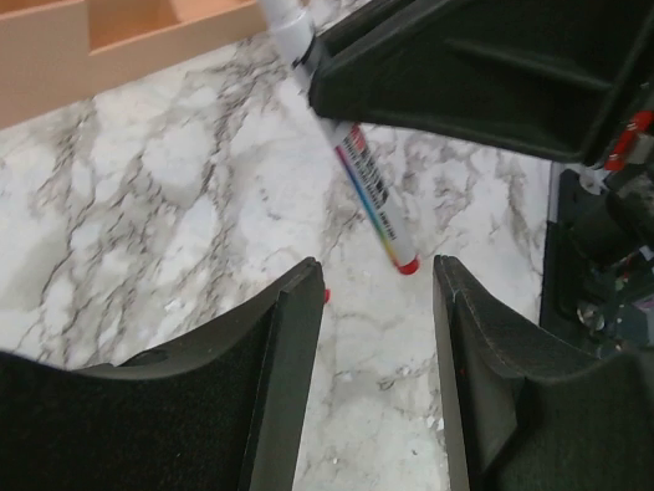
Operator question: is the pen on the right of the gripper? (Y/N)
N
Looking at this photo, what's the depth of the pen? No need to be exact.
11 centimeters
